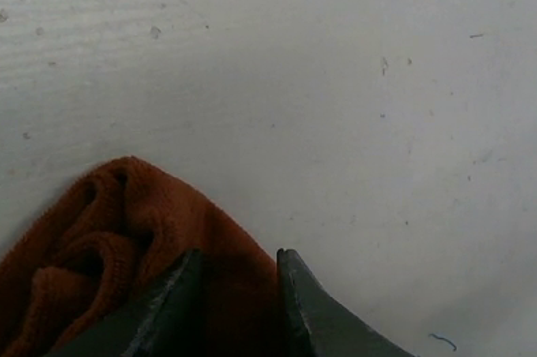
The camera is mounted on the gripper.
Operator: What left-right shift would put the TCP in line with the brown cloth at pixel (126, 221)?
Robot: left by 3.0 cm
